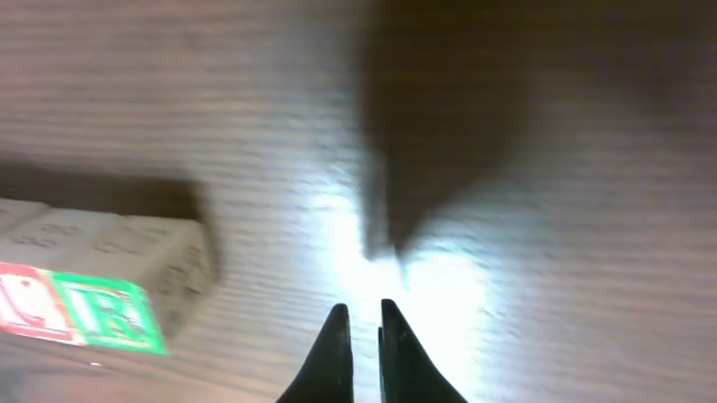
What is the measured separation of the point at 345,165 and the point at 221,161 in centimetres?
3.7

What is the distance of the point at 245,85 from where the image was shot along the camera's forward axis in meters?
0.09

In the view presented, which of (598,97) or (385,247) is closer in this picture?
(598,97)

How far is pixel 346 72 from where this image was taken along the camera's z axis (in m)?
0.09

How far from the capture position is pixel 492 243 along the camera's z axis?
0.10 metres

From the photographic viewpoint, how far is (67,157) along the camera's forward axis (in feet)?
0.38

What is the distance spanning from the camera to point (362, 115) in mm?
89

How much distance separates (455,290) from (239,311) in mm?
77

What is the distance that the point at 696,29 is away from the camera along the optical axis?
2.67 inches

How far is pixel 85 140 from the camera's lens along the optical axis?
11.1 cm

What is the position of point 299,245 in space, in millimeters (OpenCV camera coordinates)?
(-17, 14, 112)

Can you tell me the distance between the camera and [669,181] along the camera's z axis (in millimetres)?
81

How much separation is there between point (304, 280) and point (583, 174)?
0.08 metres

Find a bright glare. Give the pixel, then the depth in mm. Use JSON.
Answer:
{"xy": [381, 263], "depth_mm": 108}

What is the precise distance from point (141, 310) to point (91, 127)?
57 millimetres

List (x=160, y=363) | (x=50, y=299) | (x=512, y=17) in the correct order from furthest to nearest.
(x=160, y=363) → (x=50, y=299) → (x=512, y=17)

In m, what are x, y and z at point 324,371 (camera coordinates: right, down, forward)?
(-0.005, 0.030, 0.063)

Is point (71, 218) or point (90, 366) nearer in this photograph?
point (71, 218)
